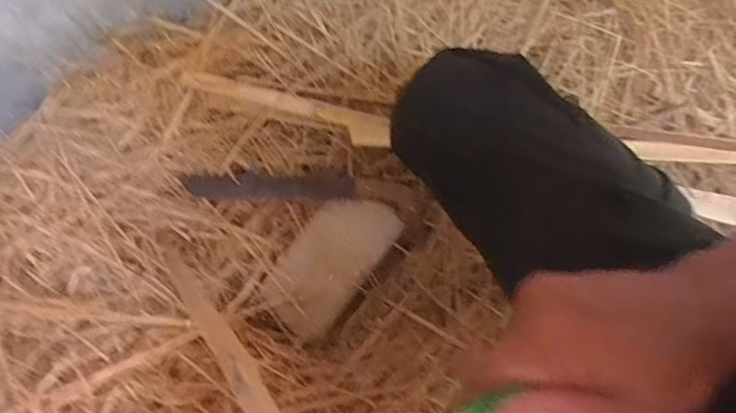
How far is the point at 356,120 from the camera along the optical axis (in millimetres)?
708

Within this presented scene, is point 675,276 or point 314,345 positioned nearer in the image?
point 675,276

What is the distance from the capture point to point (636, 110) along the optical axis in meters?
0.778

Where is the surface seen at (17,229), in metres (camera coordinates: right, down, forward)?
(-0.468, 0.030, 0.716)

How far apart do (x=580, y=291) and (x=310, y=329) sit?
492 millimetres

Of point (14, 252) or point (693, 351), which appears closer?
point (693, 351)

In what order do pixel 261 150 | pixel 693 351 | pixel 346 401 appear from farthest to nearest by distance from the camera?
pixel 261 150, pixel 346 401, pixel 693 351

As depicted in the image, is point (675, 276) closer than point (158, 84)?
Yes

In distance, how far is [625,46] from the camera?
794mm

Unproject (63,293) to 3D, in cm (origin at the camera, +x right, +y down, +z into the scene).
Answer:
(-40.2, 11.5, 70.8)

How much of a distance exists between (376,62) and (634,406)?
2.069 ft

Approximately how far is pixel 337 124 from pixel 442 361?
0.343m

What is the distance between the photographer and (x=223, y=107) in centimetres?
72.9

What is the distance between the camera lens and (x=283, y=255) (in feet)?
2.293

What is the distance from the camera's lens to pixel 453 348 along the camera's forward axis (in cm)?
70.5

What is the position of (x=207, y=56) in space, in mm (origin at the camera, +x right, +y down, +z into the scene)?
(-215, -201, 718)

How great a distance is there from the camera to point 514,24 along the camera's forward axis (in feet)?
2.645

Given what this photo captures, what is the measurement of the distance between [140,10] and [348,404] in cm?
56.1

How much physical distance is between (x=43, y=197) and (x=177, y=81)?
235 mm

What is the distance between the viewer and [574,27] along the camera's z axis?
79.7 centimetres

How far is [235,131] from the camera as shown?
740 millimetres

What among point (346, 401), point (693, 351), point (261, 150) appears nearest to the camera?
point (693, 351)

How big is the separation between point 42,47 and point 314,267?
0.421 metres
